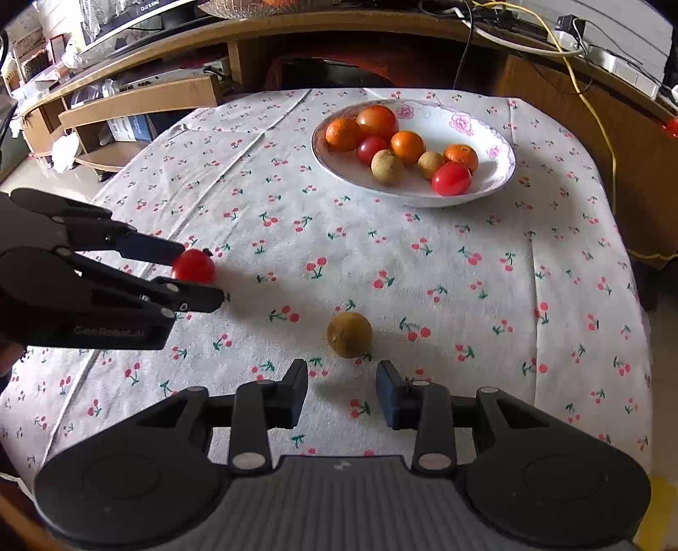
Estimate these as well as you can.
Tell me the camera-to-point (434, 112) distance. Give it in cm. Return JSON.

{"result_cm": 28.9}

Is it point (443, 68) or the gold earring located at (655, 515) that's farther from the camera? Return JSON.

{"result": null}

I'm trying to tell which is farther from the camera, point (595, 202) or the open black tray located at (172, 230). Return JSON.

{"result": null}

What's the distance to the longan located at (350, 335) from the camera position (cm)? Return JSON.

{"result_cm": 15.6}

